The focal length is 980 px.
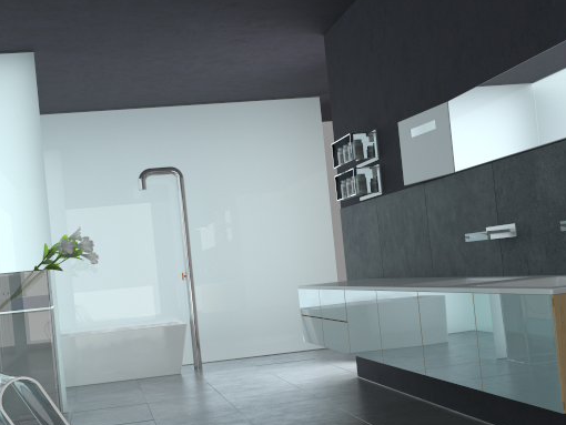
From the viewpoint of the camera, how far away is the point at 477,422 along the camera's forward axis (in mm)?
7249

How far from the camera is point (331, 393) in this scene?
9637 mm

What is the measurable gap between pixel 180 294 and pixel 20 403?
5092 millimetres

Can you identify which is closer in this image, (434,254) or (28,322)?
(434,254)

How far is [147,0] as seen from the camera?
8.91 meters

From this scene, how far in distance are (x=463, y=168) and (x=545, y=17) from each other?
5.22 ft

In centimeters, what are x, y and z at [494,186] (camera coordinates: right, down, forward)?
(143, -17, 665)

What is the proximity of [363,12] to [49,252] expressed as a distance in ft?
12.3

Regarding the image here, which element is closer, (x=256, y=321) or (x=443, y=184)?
(x=443, y=184)

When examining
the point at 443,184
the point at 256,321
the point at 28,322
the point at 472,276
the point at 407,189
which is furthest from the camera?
the point at 256,321

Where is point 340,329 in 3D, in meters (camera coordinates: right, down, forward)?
(0.48, 0.98, 8.24)

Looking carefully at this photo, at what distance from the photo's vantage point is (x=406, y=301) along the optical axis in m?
6.40

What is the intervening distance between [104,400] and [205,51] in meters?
4.07

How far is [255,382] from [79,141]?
16.1 feet

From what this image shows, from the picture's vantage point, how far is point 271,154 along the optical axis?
1466cm

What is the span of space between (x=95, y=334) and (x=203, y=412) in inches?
158

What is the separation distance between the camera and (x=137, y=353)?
12930mm

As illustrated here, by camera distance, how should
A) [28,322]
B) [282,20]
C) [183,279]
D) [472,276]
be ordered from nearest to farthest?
1. [472,276]
2. [28,322]
3. [282,20]
4. [183,279]

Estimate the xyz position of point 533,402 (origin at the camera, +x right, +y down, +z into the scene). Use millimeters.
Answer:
(1185, 899, 4614)

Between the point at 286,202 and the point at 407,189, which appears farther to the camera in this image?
the point at 286,202

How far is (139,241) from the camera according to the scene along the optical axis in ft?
46.6

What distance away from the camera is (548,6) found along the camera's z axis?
5.73 metres

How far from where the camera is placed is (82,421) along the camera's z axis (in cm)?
945
